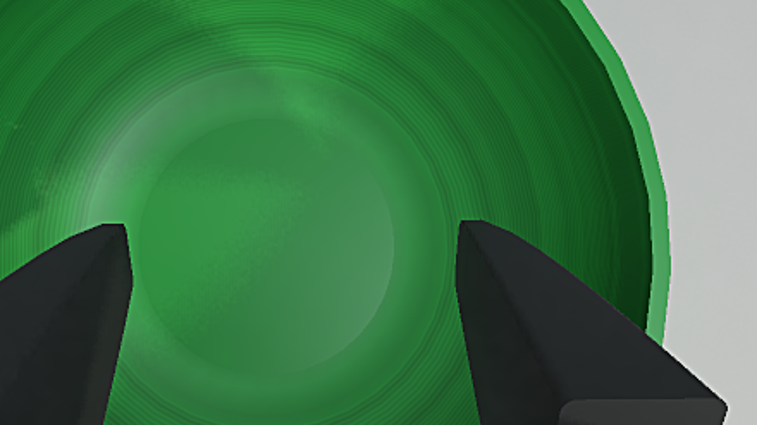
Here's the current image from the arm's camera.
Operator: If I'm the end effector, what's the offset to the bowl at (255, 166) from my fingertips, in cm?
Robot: 0.9 centimetres to the left; 0.3 centimetres up; 3.0 centimetres forward.
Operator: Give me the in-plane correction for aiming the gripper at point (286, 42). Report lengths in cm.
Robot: 0.2 centimetres to the left; 2.7 centimetres up.
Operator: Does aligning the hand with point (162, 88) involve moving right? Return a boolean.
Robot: False
